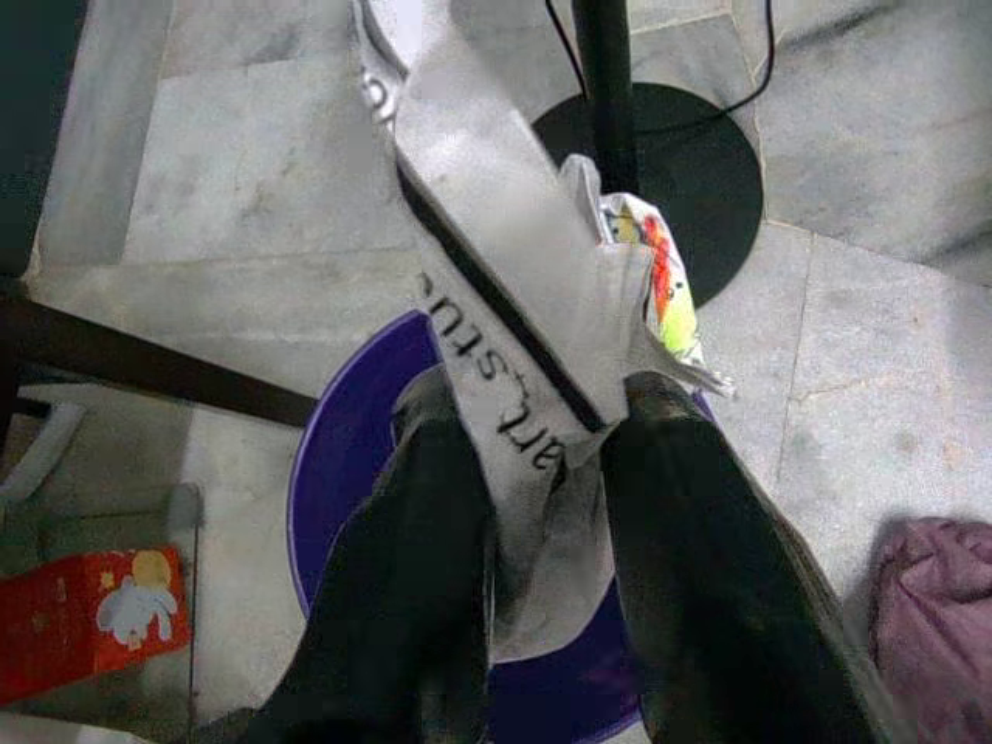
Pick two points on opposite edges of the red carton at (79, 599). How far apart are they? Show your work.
Real span ≈ 11.6 cm
Opposite edges: (66, 555), (103, 674)
Span in the image = √((103 - 66)² + (674 - 555)²) = 125 px
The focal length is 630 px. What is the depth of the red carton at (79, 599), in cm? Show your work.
Distance = focal length · real span / span in the image = 630 · 11.6 / 125 = 58.5 cm
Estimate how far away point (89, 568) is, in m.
0.609
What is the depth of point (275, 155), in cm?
82.4
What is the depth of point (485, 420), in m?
0.064
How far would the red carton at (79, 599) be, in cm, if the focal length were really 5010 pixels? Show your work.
Distance = focal length · real span / span in the image = 5010 · 11.6 / 125 = 464.9 cm
